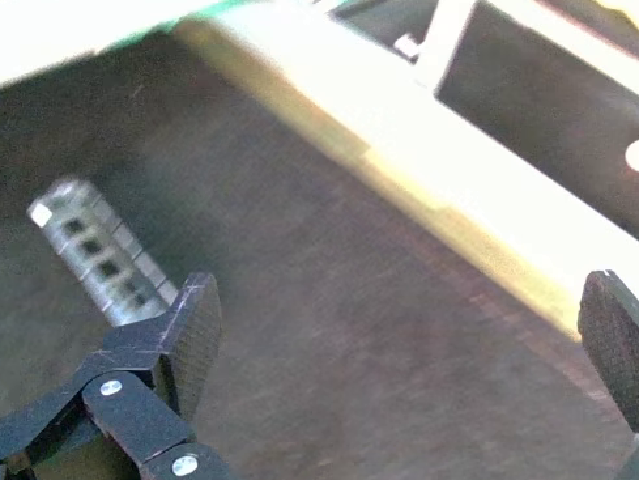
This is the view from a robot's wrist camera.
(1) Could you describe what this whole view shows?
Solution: A dark, brownish-grey surface fills most of the view, with black gripper fingers reaching in from the lower left and the right. A greyish ridged object with a row of dark square marks lies at the left, and a bright pale beam with a yellowish side runs diagonally across the upper right. The picture is somewhat blurry, and the top left is washed out by brightness.
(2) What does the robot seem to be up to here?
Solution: It seems to be moving its open gripper over a dark surface, though the exact task isn't clear.
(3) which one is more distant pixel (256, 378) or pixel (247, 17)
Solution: pixel (247, 17)
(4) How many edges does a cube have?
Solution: A cube has twelve edges.
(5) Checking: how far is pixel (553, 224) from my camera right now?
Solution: 508 mm
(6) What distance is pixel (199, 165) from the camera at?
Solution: 414 mm
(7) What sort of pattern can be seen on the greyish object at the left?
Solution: It has a row of dark, squarish marks running along its length, with lines dividing it into segments.
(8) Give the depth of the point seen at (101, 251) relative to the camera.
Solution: 350 mm
